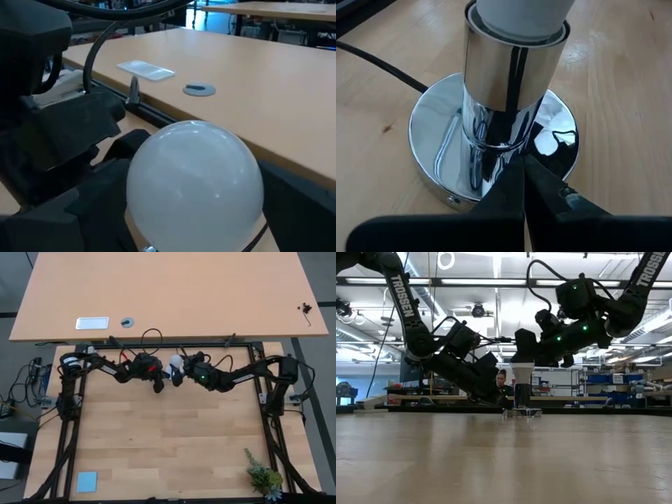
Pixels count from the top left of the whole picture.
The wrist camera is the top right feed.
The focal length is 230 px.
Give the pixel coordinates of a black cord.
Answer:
[353, 52]

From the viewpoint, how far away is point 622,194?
17.8 cm

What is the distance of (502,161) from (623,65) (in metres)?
0.240

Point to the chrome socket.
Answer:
(511, 63)

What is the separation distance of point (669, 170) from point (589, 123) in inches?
3.08

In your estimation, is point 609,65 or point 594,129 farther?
point 609,65

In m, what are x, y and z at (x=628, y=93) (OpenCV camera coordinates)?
(0.141, -0.036, 0.255)

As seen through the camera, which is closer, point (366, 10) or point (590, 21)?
point (366, 10)

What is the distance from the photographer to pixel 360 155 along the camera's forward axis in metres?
0.174

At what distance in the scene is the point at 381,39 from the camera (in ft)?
0.862

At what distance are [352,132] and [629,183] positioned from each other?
23.3cm

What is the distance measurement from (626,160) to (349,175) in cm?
22.5

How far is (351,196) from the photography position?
0.510 feet

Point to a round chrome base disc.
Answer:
(434, 140)

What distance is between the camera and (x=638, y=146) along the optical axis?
21.0 cm

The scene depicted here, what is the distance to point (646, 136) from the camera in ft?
0.720

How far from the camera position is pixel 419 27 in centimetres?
29.0

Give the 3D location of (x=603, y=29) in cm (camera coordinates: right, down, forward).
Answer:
(14.8, -14.3, 33.8)

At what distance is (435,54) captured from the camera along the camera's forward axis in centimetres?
26.2

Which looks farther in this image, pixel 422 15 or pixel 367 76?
pixel 422 15
